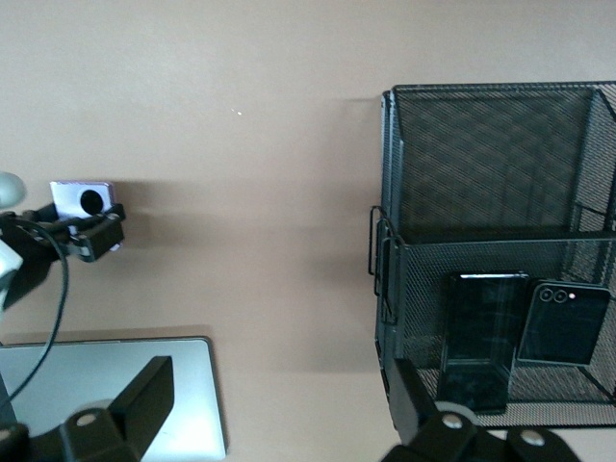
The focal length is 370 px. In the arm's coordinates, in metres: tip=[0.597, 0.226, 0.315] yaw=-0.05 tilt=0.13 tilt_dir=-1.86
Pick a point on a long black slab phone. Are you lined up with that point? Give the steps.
Long black slab phone: at (480, 337)
Going straight down, the gripper lands at: (306, 219)
Gap right in the picture ≈ 0.172 m
Gap up in the picture ≈ -0.089 m
Picture right, in the arm's axes = (cos(yaw), sin(yaw)) = (cos(-0.05), sin(-0.05)) = (0.999, -0.050)
Picture up, in the arm's axes = (-sin(yaw), cos(yaw)) = (0.050, 0.999)
Move = gap right × picture right + gap up × picture up = 0.172 × (0.999, -0.050) + (-0.089) × (0.050, 0.999) = (0.167, -0.098) m
New position = tip + move = (0.597, 0.226) + (0.167, -0.098) = (0.764, 0.128) m
Length of the move = √(0.167² + (-0.098)²) = 0.194 m
Lined up (within 0.02 m)? 0.194 ≥ 0.02, so no
